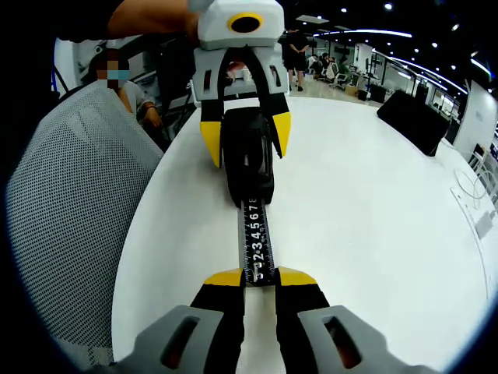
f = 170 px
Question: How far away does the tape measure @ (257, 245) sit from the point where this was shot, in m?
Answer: 0.129 m

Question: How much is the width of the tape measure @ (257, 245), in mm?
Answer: 22 mm

